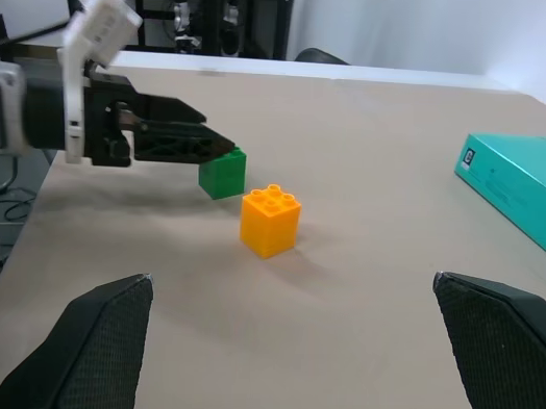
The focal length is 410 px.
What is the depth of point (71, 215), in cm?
30.7
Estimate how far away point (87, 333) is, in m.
0.07
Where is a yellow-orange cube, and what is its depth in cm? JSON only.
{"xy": [271, 210], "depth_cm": 26.8}
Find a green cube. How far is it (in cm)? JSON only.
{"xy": [222, 174], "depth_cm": 33.5}
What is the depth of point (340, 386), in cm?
21.3
